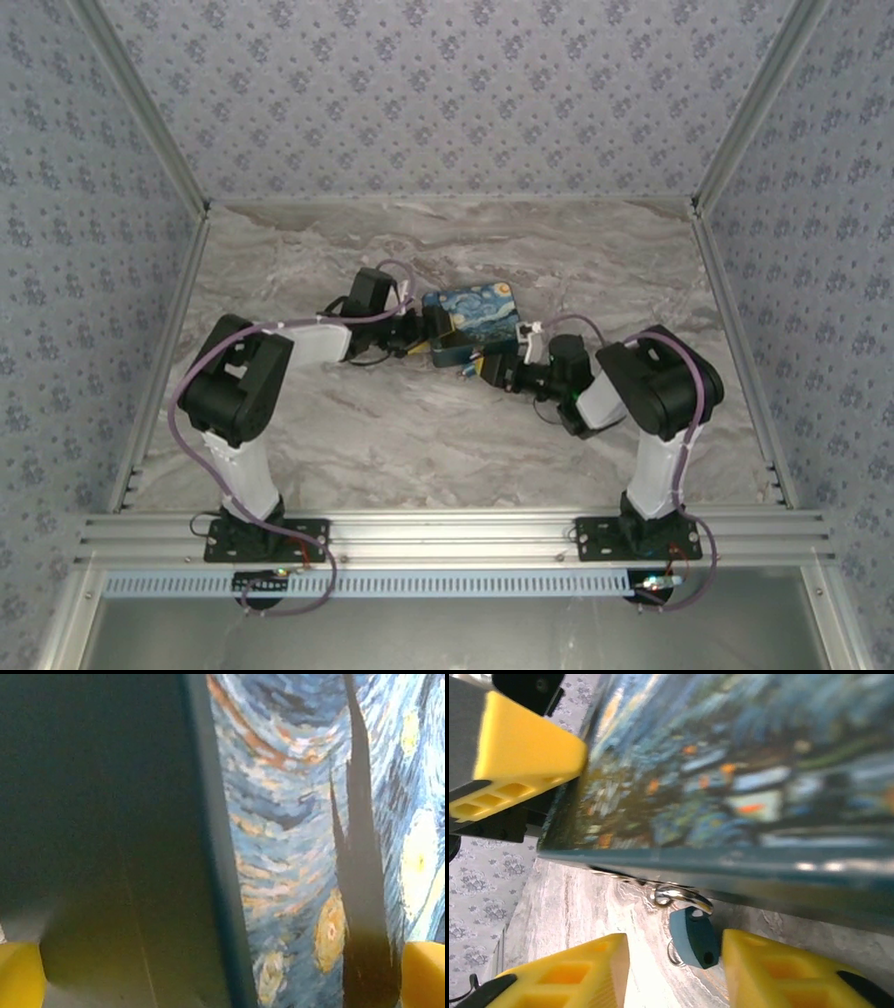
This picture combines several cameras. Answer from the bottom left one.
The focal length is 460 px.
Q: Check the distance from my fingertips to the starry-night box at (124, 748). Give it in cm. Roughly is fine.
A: Approx. 6 cm.
